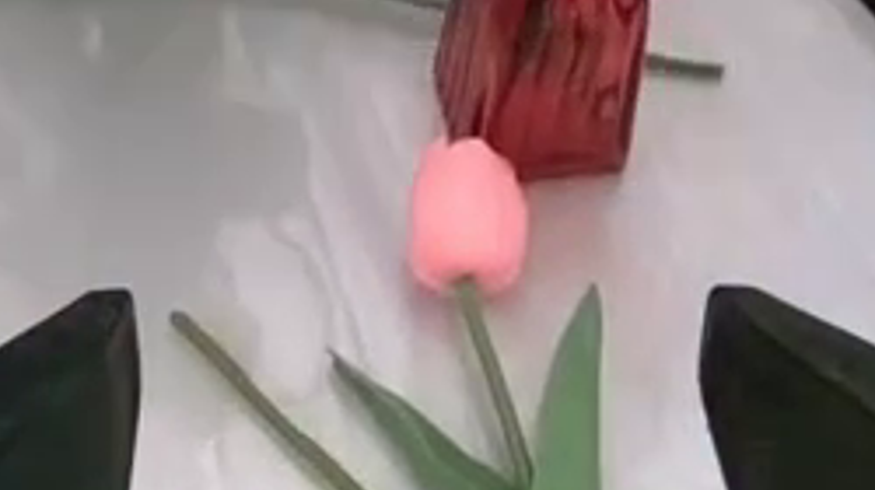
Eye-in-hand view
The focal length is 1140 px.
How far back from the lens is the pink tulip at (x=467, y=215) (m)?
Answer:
0.310 m
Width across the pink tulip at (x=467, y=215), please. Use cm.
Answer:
3.3 cm
